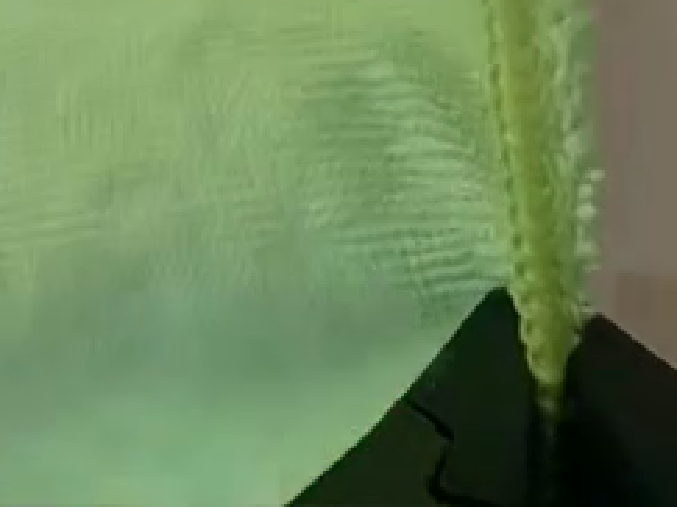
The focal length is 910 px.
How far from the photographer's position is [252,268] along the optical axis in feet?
0.61

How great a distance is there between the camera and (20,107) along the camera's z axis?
17.9 centimetres

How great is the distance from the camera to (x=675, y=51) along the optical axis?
22.2 centimetres

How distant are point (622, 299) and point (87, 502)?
0.412 ft

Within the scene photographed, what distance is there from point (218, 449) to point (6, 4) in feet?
0.32

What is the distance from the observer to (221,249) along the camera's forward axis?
0.602 feet

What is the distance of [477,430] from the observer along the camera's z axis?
0.229ft

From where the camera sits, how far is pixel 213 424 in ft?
0.63

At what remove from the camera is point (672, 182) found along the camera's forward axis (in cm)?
22.0

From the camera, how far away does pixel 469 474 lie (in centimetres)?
6.3

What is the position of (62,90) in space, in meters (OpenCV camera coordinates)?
(-0.052, -0.032, 0.181)

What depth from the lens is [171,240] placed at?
182 mm

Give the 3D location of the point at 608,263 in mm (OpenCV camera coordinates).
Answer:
(66, 2, 214)

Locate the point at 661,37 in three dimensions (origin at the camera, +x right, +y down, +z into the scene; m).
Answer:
(0.083, -0.056, 0.221)
